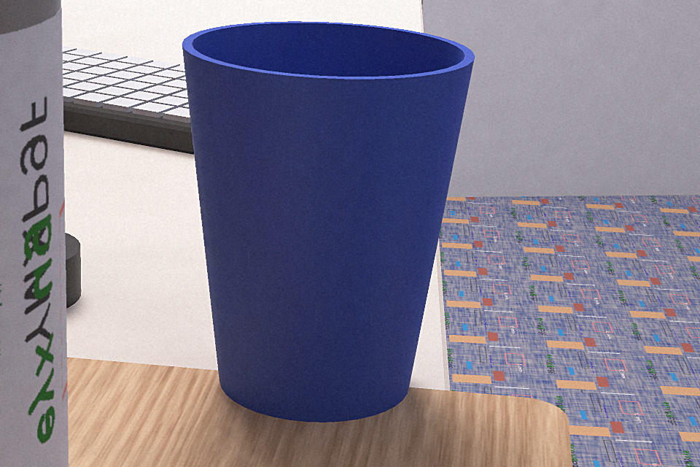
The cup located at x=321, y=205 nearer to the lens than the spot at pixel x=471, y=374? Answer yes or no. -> Yes
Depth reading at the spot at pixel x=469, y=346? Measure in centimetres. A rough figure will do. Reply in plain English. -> The depth is 297 centimetres.
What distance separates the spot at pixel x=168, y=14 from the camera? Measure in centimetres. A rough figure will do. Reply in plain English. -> Approximately 114 centimetres.
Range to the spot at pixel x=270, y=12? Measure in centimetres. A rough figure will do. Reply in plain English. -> Estimated at 117 centimetres.
